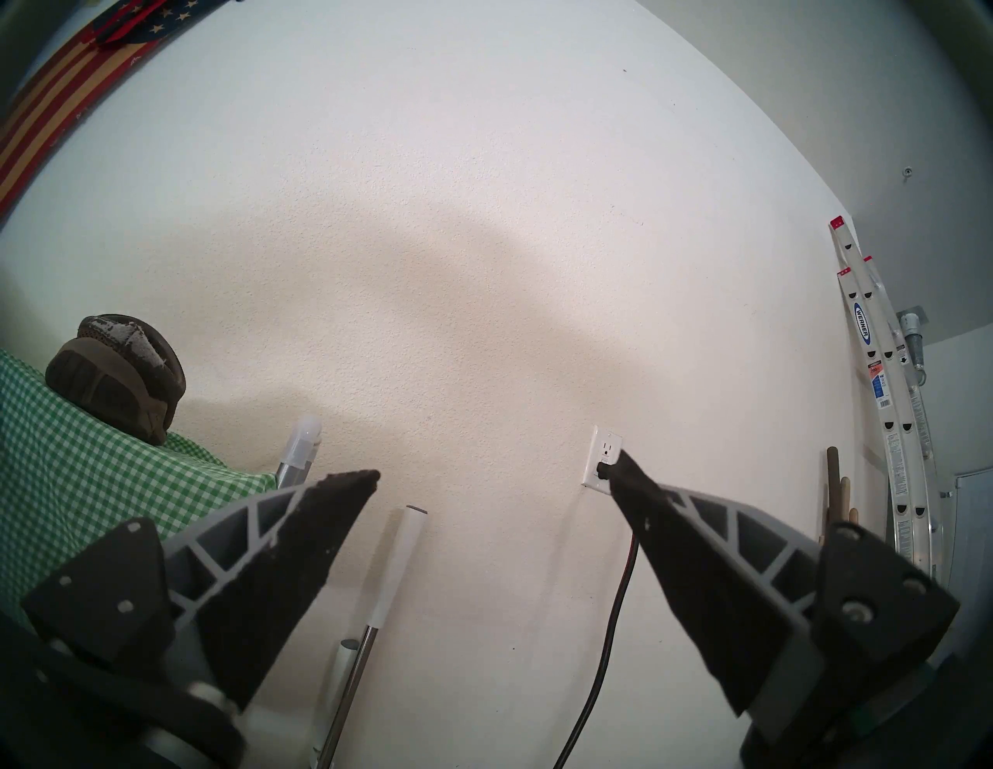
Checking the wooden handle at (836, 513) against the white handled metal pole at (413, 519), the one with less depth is the white handled metal pole.
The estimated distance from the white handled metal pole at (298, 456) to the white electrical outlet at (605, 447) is 58.3 centimeters.
